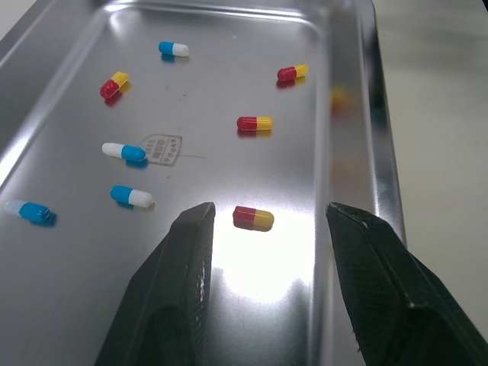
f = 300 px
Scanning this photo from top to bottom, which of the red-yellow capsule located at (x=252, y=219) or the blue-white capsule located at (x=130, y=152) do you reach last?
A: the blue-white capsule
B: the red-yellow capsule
B
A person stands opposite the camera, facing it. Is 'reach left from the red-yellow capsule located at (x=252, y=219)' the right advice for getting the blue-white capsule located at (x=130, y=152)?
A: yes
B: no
B
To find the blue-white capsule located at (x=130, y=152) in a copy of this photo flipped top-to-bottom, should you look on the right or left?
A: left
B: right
A
